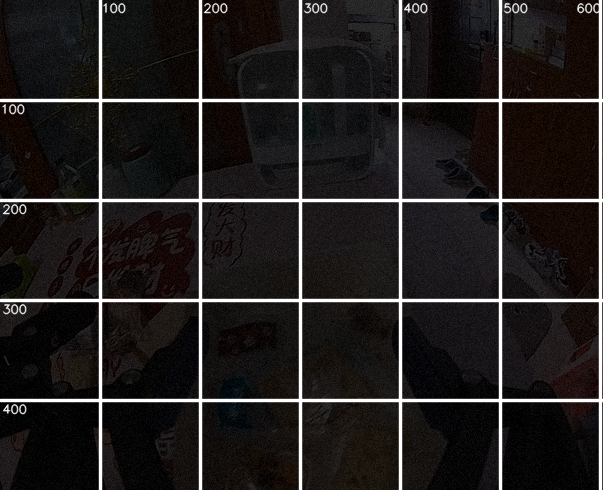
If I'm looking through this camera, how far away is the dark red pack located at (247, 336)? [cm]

33.4 centimetres

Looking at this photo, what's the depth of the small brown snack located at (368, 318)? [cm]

32.4 centimetres

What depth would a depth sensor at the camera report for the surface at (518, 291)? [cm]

67.0 centimetres

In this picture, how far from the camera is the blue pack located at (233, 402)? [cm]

26.4 centimetres

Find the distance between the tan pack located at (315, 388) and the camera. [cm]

25.8 centimetres

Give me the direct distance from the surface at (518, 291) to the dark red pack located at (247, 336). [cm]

82.8 centimetres

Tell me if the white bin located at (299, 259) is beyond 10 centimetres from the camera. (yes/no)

yes

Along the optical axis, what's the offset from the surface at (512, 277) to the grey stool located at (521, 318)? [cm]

-10.3 centimetres

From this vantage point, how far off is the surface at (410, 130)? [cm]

253.0 centimetres

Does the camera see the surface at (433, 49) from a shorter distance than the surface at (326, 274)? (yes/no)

no

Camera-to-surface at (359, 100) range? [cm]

45.9 centimetres

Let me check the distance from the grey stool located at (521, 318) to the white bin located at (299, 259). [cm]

73.9 centimetres

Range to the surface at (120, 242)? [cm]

52.8 centimetres

